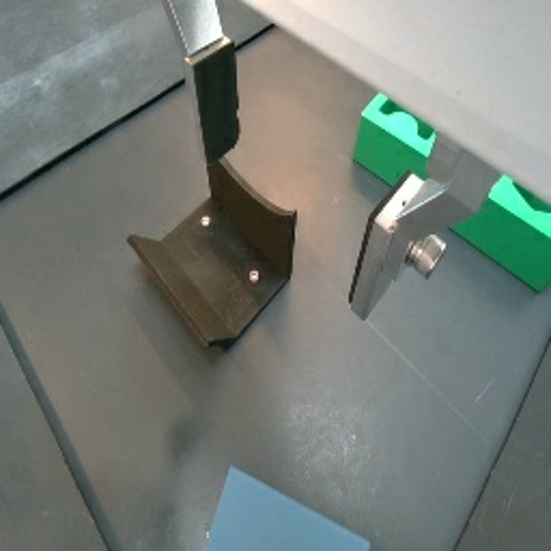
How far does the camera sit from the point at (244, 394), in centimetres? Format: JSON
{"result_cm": 29.1}

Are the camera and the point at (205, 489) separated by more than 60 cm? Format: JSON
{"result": false}

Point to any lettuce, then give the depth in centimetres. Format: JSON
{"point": null, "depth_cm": null}

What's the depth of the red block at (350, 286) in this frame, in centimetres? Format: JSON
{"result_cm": null}

